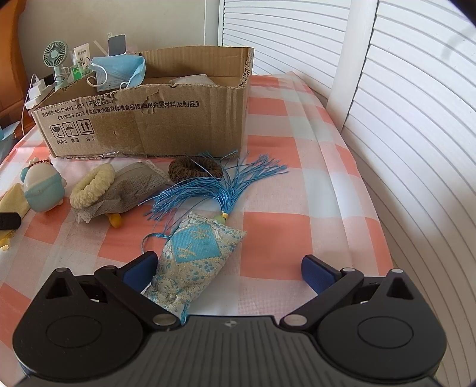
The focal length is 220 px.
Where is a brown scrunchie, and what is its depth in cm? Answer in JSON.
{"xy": [195, 171], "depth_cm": 17.8}
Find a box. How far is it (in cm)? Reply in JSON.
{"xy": [148, 118], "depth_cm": 18.4}
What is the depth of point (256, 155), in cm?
22.7
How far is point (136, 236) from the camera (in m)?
0.165
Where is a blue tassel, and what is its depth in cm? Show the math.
Location: (220, 187)
Edge pixels: (213, 177), (225, 217)
Apparent span = sqrt((225 - 213)^2 + (217 - 177)^2) = 42 px
Real span ≈ 3.4 cm
Distance from the camera = focal length * real span / apparent span = 220 * 3.4 / 42 = 17.8 cm
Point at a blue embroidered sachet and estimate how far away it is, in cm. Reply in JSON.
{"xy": [193, 255], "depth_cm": 12.8}
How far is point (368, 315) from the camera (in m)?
0.052
